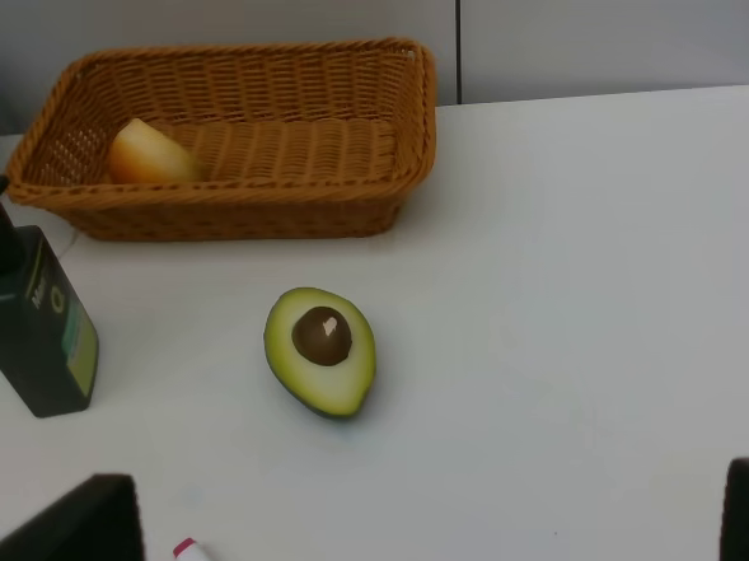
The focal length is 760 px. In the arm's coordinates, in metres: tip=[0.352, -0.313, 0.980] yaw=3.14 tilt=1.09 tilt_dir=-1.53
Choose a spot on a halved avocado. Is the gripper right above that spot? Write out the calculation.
Halved avocado: at (322, 350)
Spot straight below the gripper: below the image
Offset right in the image ≈ -0.071 m
Offset up in the image ≈ 0.212 m
Image right, in the arm's axes = (cos(yaw), sin(yaw)) = (cos(3.14), sin(3.14)) = (-1.000, 0.002)
Image up, in the arm's axes = (-sin(yaw), cos(yaw)) = (-0.002, -1.000)
Move = offset right · image right + offset up · image up = -0.071 · (-1.000, 0.002) + 0.212 · (-0.002, -1.000) = (0.071, -0.212) m
Target = tip + move = (0.352, -0.313) + (0.071, -0.212) = (0.423, -0.525) m
Length of the move = √(0.071² + (-0.212)²) = 0.224 m
Lined up (within 0.02 m)? 0.224 ≥ 0.02, so no
